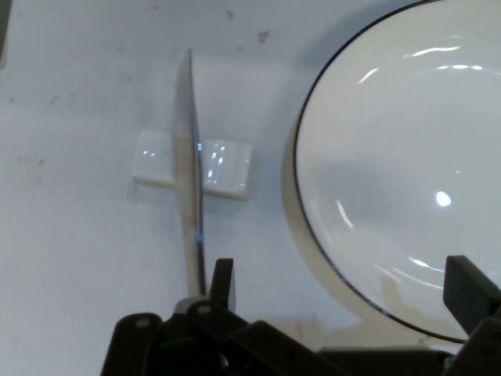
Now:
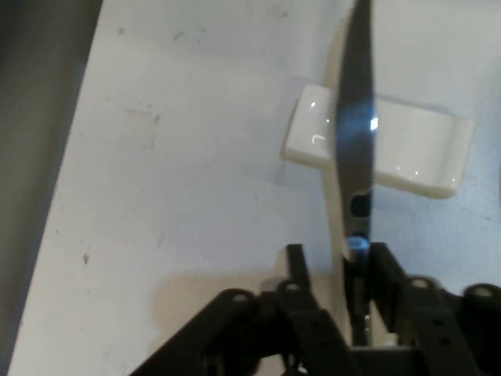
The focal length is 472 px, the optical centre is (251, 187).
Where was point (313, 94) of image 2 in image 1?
[148, 135]
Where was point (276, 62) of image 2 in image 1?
[126, 114]
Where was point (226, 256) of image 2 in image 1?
[97, 259]
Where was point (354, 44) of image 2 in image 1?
[176, 98]
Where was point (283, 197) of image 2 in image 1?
[136, 211]
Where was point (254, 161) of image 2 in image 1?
[114, 187]
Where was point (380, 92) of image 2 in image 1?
[199, 130]
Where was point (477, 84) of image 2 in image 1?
[262, 119]
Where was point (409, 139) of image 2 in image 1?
[213, 161]
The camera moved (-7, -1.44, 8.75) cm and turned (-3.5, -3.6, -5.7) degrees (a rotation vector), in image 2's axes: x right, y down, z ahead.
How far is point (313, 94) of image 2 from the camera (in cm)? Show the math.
Same point in image 1: (148, 135)
Lens distortion: small
Corrected for the turn = (148, 135) rotated by (3.5, 3.6, 5.7) degrees = (185, 98)
Shift in x = 185 - 313 = -128 px
Pixels from centre = 185 - 251 = -66 px
Depth = (focal length * move right - pixels from centre * move ahead) / shift = (472 * (-7) - (-66) * 8.75) / (-128) = (-3304 - (-577.5)) / (-128) = -2726.5 / (-128) = 21.3 cm
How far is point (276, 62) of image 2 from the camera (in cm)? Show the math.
Same point in image 1: (126, 114)
Lens distortion: small
Corrected for the turn = (126, 114) rotated by (3.5, 3.6, 5.7) degrees = (165, 75)
Shift in x = 165 - 276 = -111 px
Pixels from centre = 165 - 251 = -86 px
Depth = (focal length * move right - pixels from centre * move ahead) / shift = (472 * (-7) - (-86) * 8.75) / (-111) = (-3304 - (-752.5)) / (-111) = -2551.5 / (-111) = 23.0 cm
